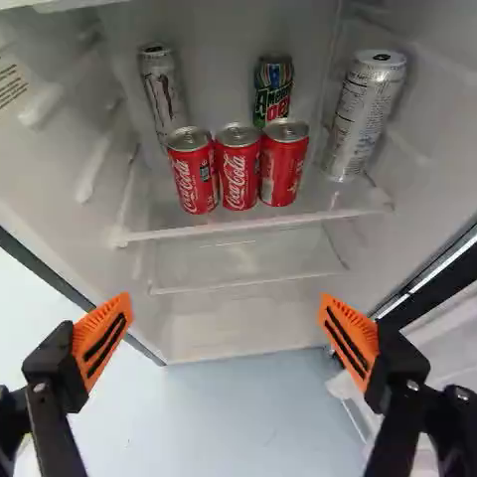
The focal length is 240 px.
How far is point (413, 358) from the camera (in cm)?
11.2
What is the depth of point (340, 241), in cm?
49.0
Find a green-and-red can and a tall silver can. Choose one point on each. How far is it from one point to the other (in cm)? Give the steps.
Green-and-red can: pixel (273, 90), depth ≈ 38.8 cm
Tall silver can: pixel (366, 113), depth ≈ 28.5 cm
Difference across the image ≈ 13.2 cm
Depth difference = 38.8 − 28.5 = 10.3 cm
Total distance = √(difference across the image² + depth difference²) = √(13.2² + 10.3²) = 16.7 cm
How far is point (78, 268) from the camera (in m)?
0.25
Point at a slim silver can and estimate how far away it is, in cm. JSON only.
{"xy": [161, 90], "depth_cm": 34.9}
